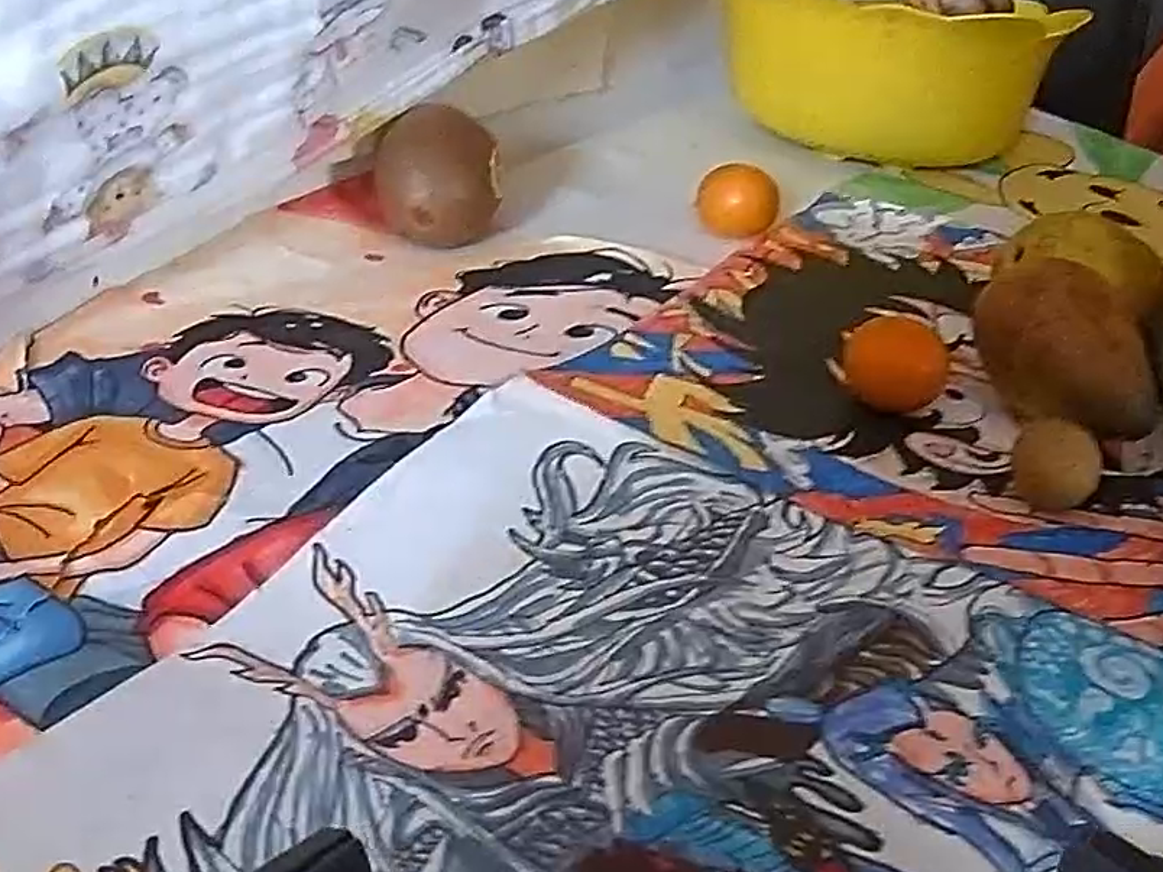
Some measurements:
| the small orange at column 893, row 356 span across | 0.03 metres |
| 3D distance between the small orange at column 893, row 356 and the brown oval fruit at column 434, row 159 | 0.20 metres |
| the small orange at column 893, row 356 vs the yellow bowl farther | The yellow bowl |
